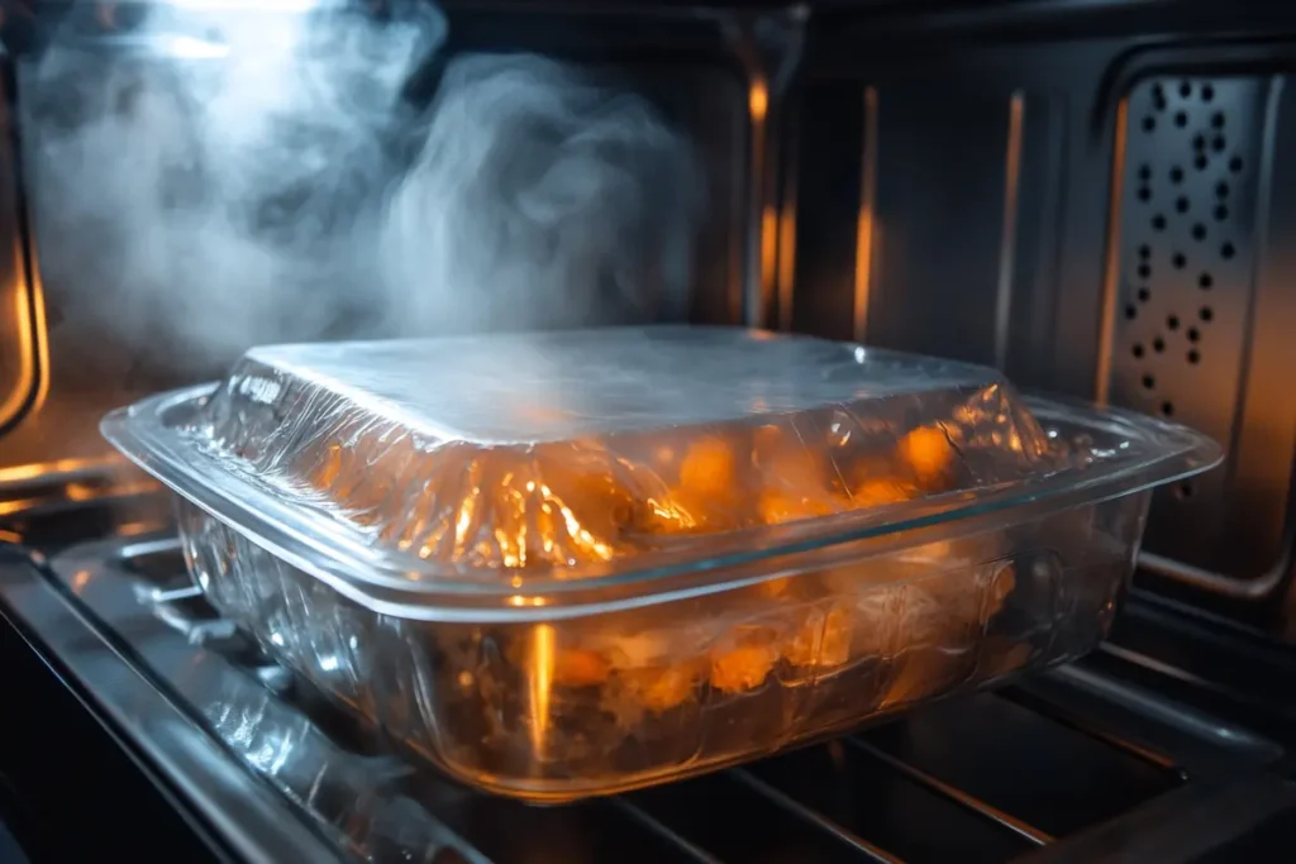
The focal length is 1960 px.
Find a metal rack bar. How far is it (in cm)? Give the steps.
Pixel: (956, 793)
Edges: (847, 739), (1051, 843)
Size in the image = √((1051 - 847)² + (843 - 739)²) = 229 px
True size ≈ 6.6 cm
Depth = focal length · true size / size in the image = 1960 · 6.6 / 229 = 56.5 cm
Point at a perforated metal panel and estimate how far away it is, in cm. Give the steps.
Pixel: (1187, 280)
Edges: (1183, 559), (1195, 77)
Size in the image = √((1195 - 1183)² + (559 - 77)²) = 482 px
True size ≈ 16.3 cm
Depth = focal length · true size / size in the image = 1960 · 16.3 / 482 = 66.3 cm
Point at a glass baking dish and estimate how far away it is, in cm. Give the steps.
Pixel: (647, 536)
Edges: (180, 529), (1137, 544)
Size in the image = √((1137 - 180)² + (544 - 529)²) = 957 px
True size ≈ 27.4 cm
Depth = focal length · true size / size in the image = 1960 · 27.4 / 957 = 56.1 cm
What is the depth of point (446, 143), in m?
0.758
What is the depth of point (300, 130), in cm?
73.2
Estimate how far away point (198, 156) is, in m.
0.717
